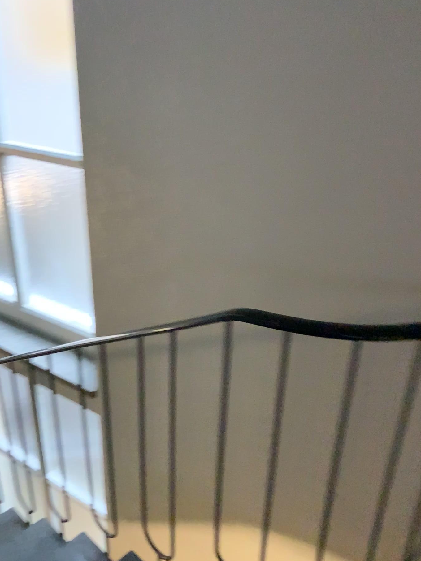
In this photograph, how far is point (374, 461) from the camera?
150cm

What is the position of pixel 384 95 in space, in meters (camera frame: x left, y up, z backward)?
(-0.41, 0.43, -1.14)

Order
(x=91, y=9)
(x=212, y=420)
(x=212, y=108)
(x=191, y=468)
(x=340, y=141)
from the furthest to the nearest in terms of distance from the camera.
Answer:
(x=191, y=468) → (x=212, y=420) → (x=91, y=9) → (x=212, y=108) → (x=340, y=141)

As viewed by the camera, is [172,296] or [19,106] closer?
[172,296]

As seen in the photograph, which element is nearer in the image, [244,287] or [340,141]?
[340,141]

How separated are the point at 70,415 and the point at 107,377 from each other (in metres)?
1.05

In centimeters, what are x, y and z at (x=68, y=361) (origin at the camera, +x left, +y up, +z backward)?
(72, -41, -249)

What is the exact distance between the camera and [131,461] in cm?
220

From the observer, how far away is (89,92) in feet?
5.44

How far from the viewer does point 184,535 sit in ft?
7.00

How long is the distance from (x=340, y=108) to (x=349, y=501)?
1196mm

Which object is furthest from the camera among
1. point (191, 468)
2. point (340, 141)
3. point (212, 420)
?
point (191, 468)

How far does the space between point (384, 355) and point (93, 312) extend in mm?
1156

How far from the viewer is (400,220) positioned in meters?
1.22

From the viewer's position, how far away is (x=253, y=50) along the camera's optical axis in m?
1.28

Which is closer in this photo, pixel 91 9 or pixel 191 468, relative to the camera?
pixel 91 9

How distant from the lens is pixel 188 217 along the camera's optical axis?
1587mm

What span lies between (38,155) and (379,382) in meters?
1.77

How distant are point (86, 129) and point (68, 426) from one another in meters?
1.93

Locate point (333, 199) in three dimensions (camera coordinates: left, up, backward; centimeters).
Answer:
(-32, 21, -130)

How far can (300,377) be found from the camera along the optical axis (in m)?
1.54

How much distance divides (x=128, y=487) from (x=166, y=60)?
1.82 m

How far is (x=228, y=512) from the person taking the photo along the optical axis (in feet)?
6.43
